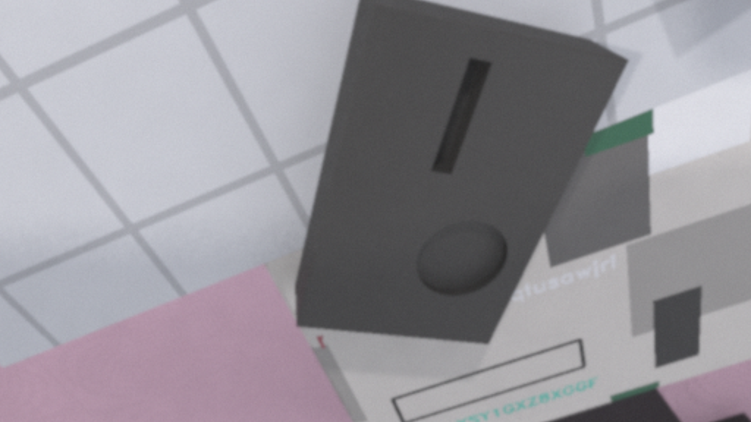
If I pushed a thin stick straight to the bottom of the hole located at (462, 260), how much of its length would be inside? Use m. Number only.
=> 0.004
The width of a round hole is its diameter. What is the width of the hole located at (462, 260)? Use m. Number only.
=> 0.031
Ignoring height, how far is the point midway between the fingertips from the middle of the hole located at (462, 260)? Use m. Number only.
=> 0.043
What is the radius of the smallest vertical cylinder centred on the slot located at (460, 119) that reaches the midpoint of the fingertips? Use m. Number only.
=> 0.056
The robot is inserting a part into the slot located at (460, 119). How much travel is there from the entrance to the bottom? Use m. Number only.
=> 0.007
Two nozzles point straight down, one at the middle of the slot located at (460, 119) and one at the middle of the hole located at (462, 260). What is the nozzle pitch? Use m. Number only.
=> 0.050
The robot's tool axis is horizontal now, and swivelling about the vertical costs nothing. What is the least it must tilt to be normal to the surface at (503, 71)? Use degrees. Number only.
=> 90
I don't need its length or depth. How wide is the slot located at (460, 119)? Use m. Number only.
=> 0.007
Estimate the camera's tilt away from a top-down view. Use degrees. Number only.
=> 33
